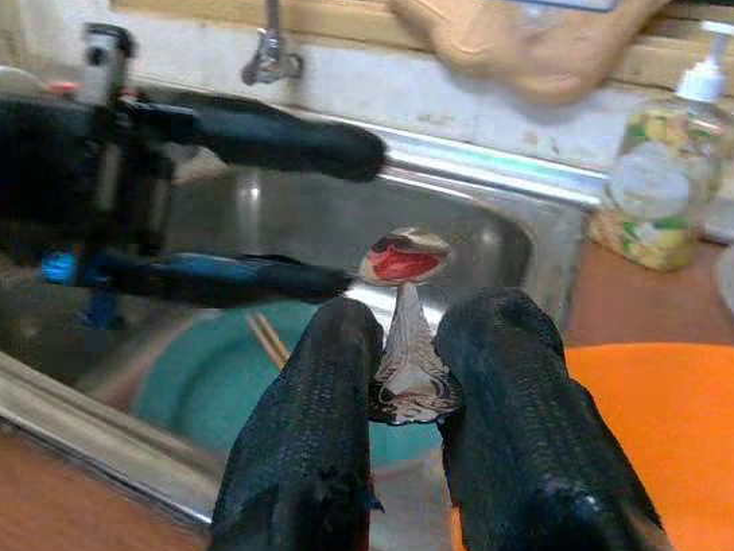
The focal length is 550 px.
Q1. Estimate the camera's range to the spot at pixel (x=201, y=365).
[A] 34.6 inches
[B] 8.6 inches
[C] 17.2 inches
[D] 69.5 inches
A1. [C]

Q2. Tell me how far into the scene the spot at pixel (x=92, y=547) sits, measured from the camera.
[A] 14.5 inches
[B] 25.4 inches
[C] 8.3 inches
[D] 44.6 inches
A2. [C]

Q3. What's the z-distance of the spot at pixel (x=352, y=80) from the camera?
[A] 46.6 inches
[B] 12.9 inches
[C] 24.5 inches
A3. [C]

